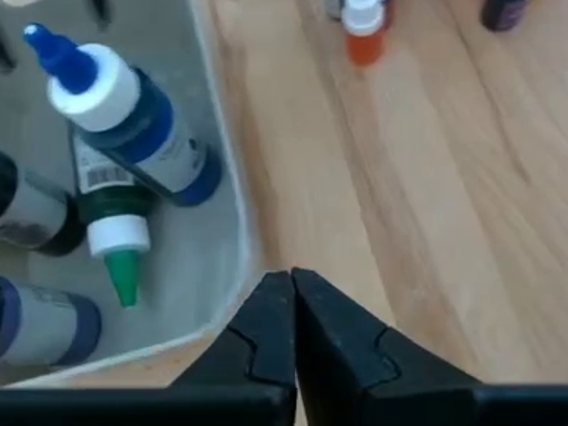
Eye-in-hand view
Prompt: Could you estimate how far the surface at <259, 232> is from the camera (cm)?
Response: It's about 23.0 centimeters away.

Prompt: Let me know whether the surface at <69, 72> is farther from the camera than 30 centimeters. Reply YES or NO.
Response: NO

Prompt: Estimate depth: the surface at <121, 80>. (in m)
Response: Roughly 0.155 meters.

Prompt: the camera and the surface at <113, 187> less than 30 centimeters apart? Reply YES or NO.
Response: YES

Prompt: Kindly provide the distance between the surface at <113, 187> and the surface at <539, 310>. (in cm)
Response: They're about 18.7 centimeters apart.

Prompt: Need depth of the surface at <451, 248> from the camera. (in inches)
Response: Roughly 8.4 inches from the viewpoint.

